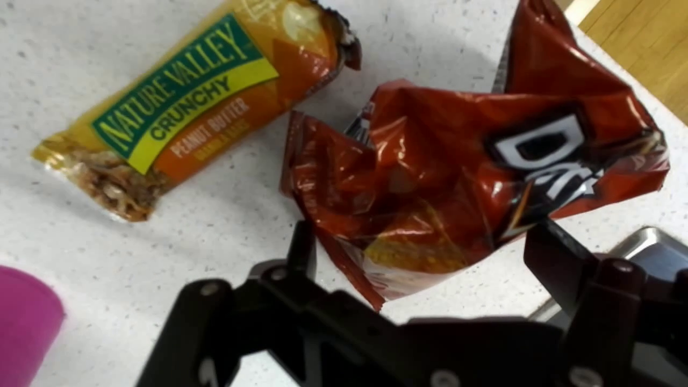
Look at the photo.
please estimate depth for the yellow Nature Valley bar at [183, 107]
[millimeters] I'd say 144 mm.
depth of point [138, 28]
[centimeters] Its depth is about 15.0 cm.
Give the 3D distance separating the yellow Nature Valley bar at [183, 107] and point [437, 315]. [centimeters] roughly 17.9 cm
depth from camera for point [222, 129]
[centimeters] Maybe 14.9 cm.
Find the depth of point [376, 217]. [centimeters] Approximately 13.2 cm.
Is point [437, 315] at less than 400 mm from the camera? yep
